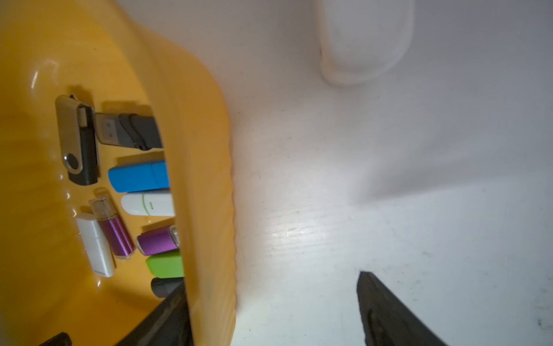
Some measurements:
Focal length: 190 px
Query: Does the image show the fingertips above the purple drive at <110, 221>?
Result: no
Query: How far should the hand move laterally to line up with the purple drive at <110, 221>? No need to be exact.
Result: left by 13 cm
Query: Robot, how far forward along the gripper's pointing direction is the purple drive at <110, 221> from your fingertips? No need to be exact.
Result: approximately 5 cm
